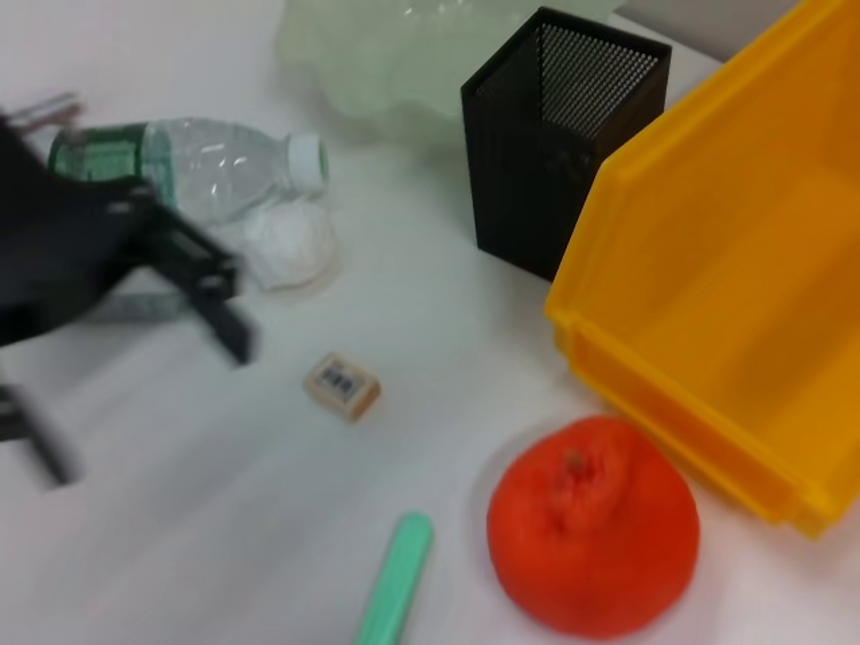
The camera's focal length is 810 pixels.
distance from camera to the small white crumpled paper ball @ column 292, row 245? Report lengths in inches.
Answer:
16.9 in
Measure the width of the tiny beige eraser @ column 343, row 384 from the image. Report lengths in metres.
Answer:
0.037 m
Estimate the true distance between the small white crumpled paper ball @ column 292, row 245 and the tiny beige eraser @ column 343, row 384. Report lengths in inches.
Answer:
3.2 in
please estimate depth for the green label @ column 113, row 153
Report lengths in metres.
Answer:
0.455 m
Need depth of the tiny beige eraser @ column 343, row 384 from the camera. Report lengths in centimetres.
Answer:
40.4 cm
